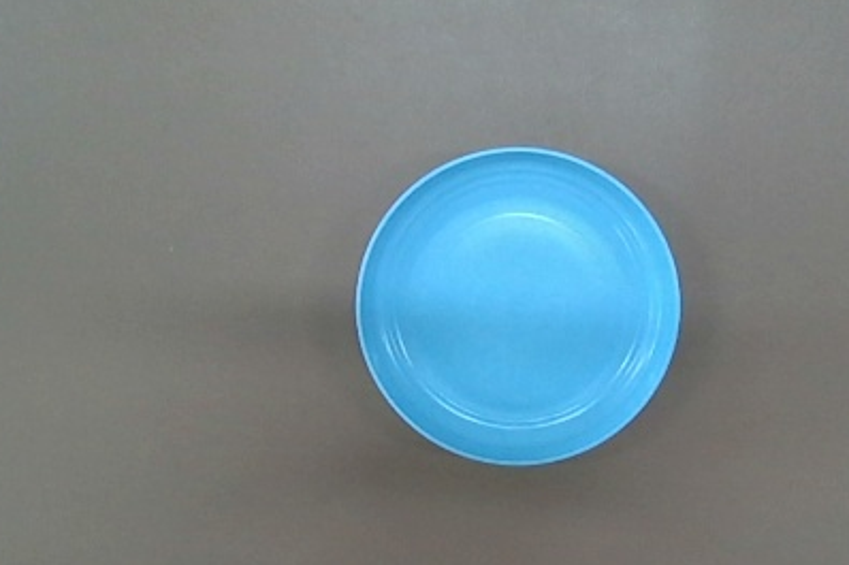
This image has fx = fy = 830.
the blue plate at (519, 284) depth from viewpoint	52 cm
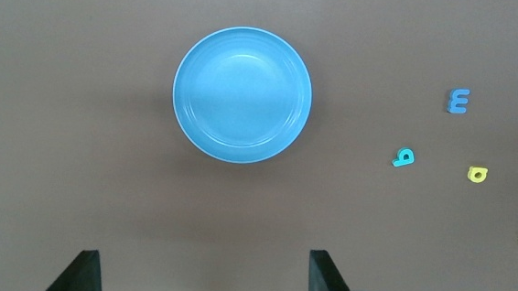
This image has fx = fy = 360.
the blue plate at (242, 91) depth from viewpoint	52 cm
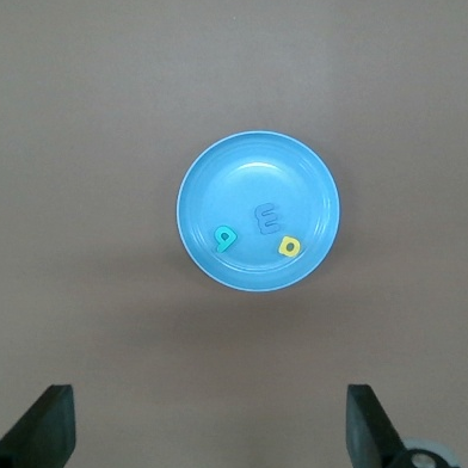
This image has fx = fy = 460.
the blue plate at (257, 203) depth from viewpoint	58 cm
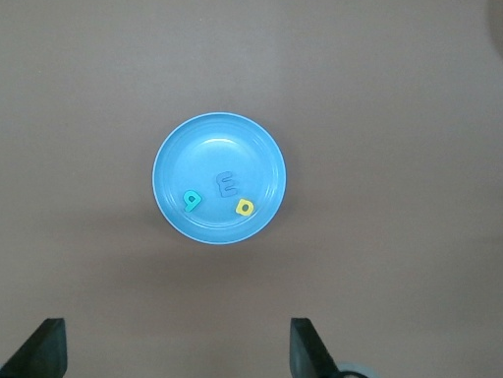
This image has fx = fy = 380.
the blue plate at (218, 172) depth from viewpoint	58 cm
